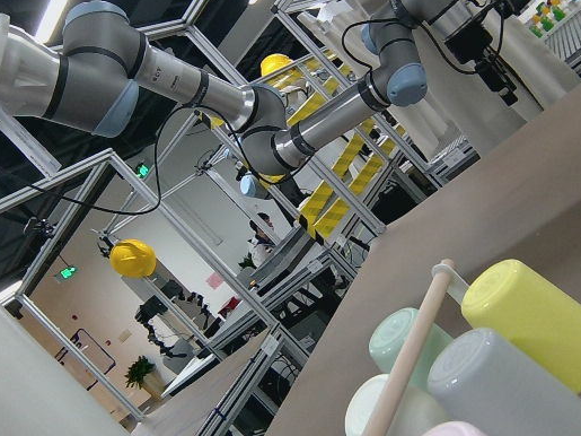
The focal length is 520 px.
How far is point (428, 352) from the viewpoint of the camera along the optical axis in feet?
1.365

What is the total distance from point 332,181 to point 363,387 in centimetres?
130.5

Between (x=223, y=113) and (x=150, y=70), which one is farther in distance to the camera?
(x=223, y=113)

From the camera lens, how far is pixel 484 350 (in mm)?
319

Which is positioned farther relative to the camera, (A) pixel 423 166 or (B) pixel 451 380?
(A) pixel 423 166

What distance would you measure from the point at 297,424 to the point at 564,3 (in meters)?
2.639

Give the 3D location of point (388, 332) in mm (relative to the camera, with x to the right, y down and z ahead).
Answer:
(85, 99, 452)

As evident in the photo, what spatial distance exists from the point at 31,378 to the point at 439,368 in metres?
0.473

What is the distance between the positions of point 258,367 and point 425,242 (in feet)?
2.903

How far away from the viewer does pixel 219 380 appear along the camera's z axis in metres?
2.009

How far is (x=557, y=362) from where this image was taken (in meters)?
0.354

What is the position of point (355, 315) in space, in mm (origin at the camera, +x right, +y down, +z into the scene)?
(148, 220, 1177)

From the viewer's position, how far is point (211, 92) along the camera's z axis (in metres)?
1.157

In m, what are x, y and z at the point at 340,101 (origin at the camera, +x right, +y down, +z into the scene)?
(0.099, -0.233, 1.034)

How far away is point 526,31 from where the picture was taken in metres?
1.787

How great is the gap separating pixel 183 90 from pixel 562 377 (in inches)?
37.24

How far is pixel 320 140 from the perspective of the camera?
1109 mm

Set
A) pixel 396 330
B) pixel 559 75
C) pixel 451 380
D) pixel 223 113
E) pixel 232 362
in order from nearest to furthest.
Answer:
pixel 451 380 < pixel 396 330 < pixel 223 113 < pixel 559 75 < pixel 232 362

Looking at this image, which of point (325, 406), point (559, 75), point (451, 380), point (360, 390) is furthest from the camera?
point (559, 75)

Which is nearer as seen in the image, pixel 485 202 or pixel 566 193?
pixel 566 193

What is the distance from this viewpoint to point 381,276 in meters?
1.266

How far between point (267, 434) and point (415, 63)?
740 mm

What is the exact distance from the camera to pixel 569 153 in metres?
0.951
